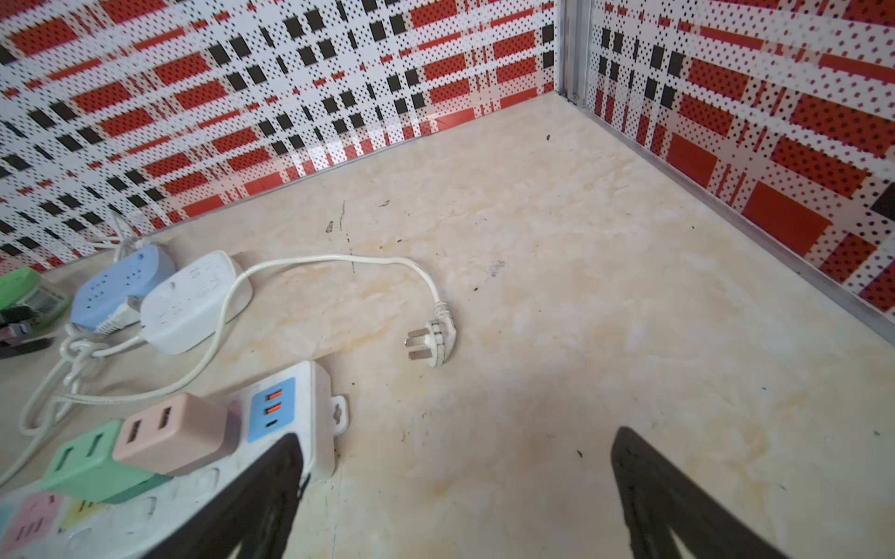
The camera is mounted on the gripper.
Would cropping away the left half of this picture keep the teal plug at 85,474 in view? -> no
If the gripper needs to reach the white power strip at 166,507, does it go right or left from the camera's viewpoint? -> left
